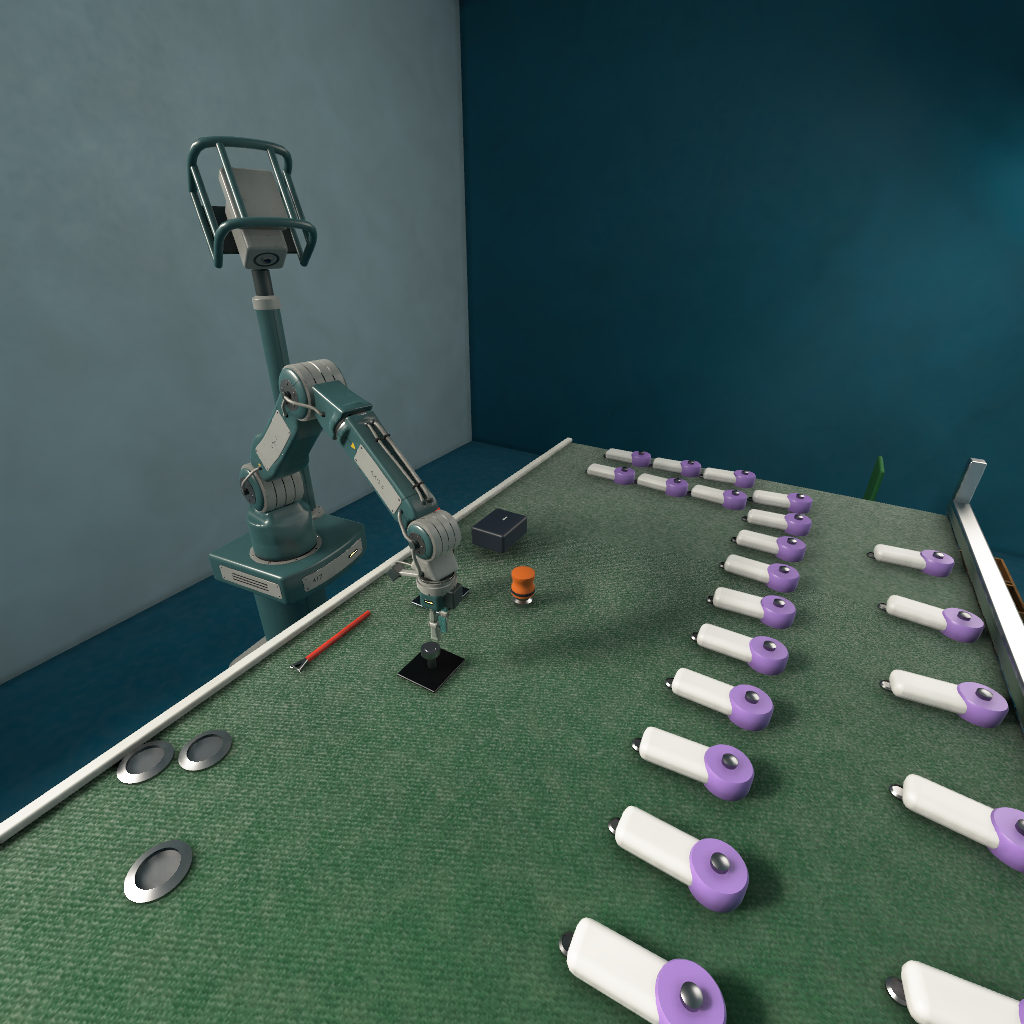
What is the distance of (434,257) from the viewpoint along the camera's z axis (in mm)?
3515

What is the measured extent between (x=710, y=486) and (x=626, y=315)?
202.2 centimetres

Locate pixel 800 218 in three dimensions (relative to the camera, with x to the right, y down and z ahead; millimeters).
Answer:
(1522, -1548, 2762)

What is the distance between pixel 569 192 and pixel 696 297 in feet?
3.42

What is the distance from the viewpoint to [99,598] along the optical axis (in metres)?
2.22

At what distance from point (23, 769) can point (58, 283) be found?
5.402 feet

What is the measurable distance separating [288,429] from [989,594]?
60.48 inches

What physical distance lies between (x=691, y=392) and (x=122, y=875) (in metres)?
3.42

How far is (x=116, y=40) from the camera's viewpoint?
184.0cm

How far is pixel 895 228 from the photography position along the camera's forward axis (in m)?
2.59

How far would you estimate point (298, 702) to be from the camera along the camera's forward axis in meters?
0.93

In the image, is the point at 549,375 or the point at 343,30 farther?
the point at 549,375

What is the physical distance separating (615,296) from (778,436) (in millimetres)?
1357

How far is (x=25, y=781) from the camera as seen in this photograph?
1638mm

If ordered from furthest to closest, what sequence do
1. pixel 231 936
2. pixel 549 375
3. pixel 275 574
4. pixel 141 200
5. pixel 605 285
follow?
pixel 549 375, pixel 605 285, pixel 141 200, pixel 275 574, pixel 231 936

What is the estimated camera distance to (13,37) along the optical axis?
5.336 feet

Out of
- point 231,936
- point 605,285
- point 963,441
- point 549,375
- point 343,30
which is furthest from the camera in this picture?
point 549,375

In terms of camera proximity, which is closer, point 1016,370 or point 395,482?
point 395,482

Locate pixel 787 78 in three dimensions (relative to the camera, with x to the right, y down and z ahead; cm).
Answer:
(135.4, -213.0, 257.3)

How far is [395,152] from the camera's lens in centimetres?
302.2

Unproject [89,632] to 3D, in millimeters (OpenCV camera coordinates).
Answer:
(-1790, 510, 2218)

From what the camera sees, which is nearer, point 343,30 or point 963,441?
point 343,30

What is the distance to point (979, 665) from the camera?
1029mm
